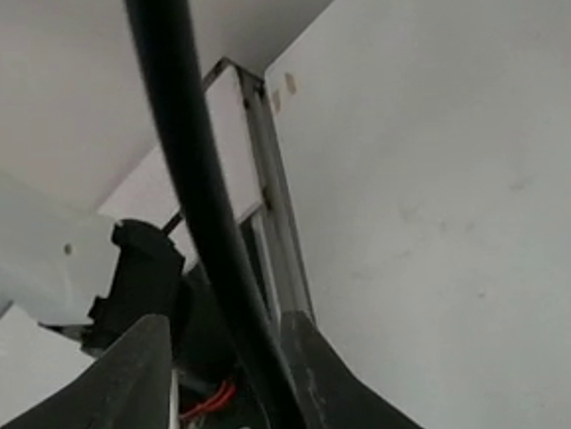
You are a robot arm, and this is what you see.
The picture puts the point at (473, 165) at a depth of 0.46 meters.
The straight-line distance between the point at (332, 56) and the point at (8, 48) is 0.30 meters.
From the viewpoint of this photo, the point at (368, 54) is 0.59 meters away.
The z-distance from the camera to the point at (8, 48) is 0.71 meters.
Comparing how far the point at (332, 56) and the point at (411, 234) are from the camera, the nearer is the point at (411, 234).
The camera is separated from the point at (431, 188) by 0.48 meters.
The vector from the point at (520, 121) to the point at (411, 234) has a length of 0.09 meters.
